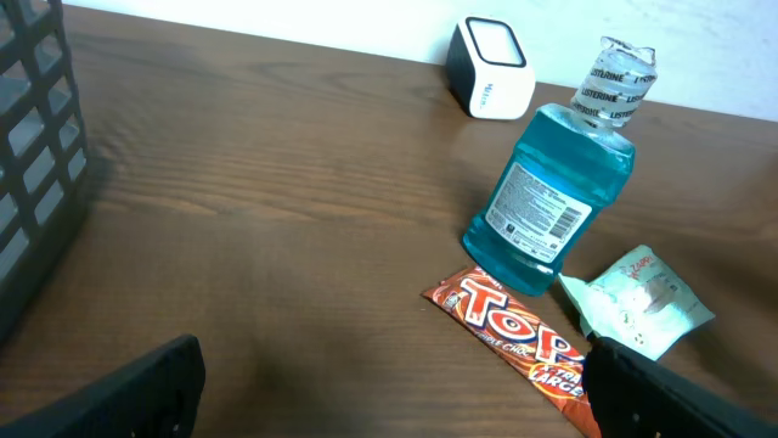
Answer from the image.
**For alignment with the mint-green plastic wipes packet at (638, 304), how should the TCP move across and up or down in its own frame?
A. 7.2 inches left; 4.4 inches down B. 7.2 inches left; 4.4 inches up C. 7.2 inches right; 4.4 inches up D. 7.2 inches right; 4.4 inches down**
D.

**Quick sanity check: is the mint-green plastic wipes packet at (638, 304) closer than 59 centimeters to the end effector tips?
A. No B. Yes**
B.

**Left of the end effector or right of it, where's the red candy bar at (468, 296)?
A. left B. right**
B.

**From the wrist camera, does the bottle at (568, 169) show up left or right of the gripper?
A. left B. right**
B.

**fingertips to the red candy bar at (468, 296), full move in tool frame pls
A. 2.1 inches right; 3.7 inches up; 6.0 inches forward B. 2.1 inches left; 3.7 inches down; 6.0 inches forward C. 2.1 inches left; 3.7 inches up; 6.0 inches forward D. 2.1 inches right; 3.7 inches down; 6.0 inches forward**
D.

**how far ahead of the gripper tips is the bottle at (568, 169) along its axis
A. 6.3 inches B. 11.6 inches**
A.

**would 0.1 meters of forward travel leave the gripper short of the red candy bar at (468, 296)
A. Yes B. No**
A.

